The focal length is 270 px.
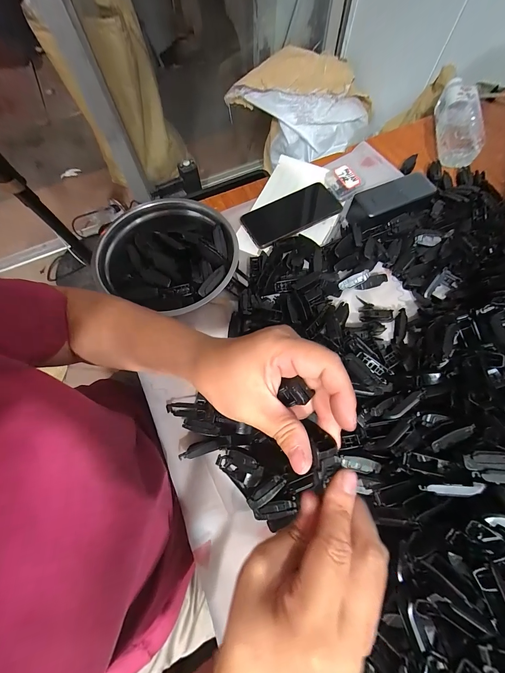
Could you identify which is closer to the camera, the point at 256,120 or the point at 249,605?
the point at 249,605

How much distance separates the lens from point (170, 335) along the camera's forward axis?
9.26 inches

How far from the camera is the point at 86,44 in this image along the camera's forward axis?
779 mm

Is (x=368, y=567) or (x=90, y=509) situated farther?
(x=90, y=509)

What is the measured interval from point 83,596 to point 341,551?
0.163 meters

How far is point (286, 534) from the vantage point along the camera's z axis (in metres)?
0.161

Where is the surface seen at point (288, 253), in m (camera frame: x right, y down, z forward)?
(0.058, -0.136, 0.439)

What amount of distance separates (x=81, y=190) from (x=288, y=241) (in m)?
1.485

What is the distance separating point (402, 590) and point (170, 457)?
0.273 meters

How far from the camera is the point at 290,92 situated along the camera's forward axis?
0.878 metres

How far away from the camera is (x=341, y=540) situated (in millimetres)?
137

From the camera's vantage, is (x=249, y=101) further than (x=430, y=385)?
Yes

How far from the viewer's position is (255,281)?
1.352ft

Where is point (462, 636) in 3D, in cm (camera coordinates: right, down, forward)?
(17.0, 24.2, 21.6)

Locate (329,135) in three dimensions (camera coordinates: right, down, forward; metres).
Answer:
(0.268, -0.700, 0.929)

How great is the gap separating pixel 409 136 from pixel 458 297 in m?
0.376

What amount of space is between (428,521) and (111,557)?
0.291 metres

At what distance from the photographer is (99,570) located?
0.181m

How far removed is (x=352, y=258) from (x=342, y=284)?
41mm

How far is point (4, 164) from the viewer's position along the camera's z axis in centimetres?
64.1

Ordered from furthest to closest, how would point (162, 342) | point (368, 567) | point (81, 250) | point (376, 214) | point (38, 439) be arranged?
point (81, 250) > point (376, 214) > point (162, 342) > point (38, 439) > point (368, 567)

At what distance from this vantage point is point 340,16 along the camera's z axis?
2.726 ft

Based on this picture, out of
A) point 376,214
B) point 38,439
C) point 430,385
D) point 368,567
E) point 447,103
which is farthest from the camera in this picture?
point 447,103
